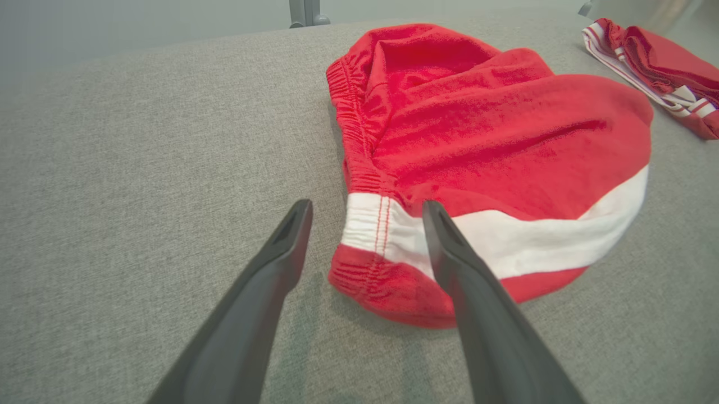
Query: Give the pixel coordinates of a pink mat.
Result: I can't spot any pink mat.
Query: Can you see the garment? Answer yes or no.
Result: Yes.
